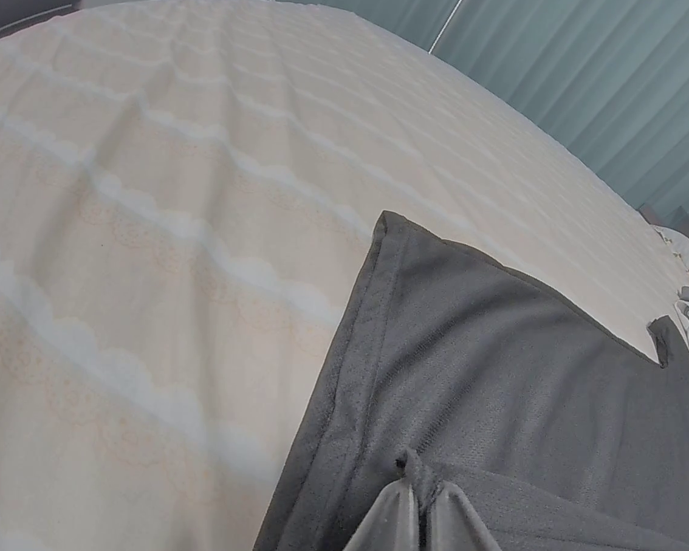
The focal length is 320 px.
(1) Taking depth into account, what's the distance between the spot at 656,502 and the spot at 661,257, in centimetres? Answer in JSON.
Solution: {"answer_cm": 93.9}
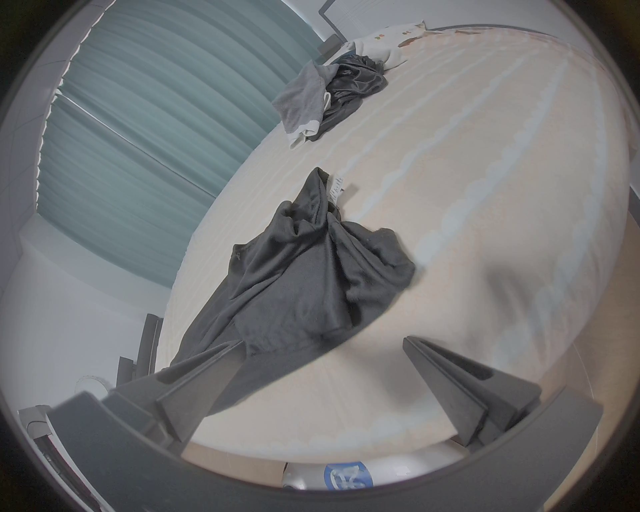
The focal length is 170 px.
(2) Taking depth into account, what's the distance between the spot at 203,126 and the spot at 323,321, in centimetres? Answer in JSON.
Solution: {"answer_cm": 177.6}
